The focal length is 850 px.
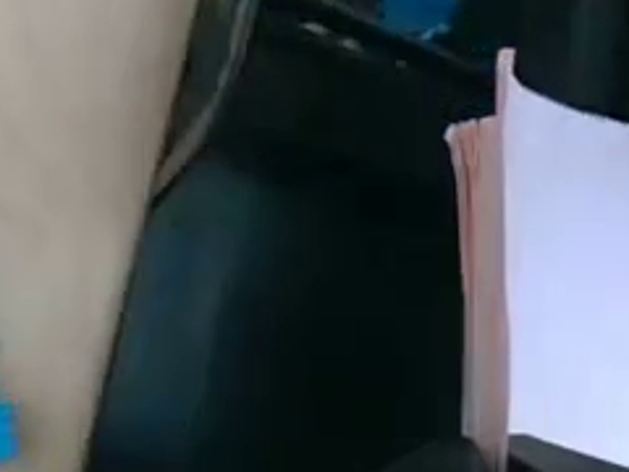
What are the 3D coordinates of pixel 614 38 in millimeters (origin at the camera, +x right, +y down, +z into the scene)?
(76, -50, 212)

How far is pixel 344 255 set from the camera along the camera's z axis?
177 mm

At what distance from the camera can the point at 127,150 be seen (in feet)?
0.545

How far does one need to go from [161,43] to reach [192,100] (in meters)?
0.012

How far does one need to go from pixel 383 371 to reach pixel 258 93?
0.203ft

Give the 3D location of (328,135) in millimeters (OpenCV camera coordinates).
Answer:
(3, -21, 179)

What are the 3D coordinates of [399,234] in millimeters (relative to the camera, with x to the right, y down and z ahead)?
(19, 0, 182)

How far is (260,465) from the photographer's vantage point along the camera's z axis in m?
0.164

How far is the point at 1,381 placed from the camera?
5.97 inches

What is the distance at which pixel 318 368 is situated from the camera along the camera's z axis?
171mm

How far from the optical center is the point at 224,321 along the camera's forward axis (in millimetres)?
166

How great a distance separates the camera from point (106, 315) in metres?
0.160

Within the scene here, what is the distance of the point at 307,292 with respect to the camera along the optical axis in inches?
6.81

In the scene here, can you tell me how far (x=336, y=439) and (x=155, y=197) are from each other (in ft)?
0.195

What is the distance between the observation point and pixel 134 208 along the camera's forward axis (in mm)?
165
